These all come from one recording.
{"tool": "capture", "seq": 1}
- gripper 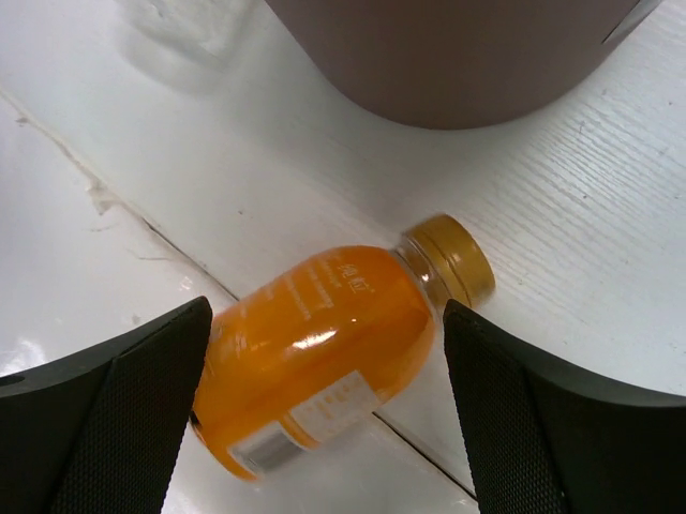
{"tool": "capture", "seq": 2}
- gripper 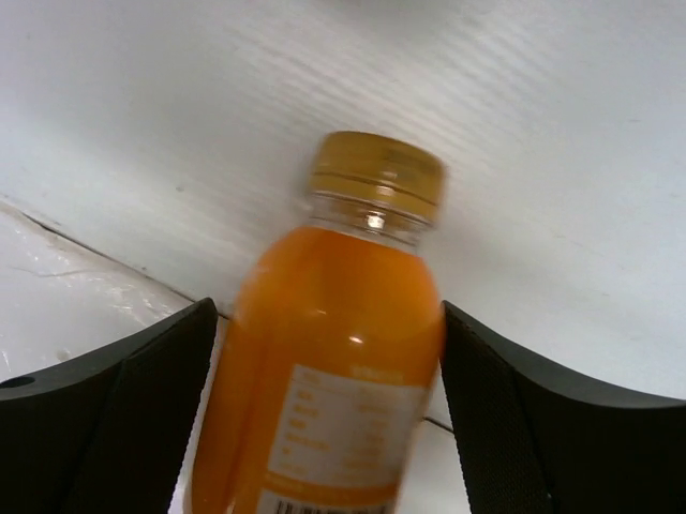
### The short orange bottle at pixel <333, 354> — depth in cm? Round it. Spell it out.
ten centimetres

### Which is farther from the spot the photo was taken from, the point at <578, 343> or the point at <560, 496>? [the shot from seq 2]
the point at <578, 343>

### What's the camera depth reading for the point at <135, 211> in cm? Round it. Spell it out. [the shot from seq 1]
twenty-three centimetres

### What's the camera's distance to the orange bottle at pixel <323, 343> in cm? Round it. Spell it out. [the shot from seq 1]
thirteen centimetres

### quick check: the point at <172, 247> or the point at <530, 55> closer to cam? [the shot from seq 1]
the point at <530, 55>

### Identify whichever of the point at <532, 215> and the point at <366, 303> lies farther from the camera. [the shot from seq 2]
the point at <532, 215>

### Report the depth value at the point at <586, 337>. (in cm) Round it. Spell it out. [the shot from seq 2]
sixteen centimetres

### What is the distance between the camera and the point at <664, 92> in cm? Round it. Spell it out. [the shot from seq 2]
fourteen centimetres

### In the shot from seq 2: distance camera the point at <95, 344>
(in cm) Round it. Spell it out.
sixteen centimetres

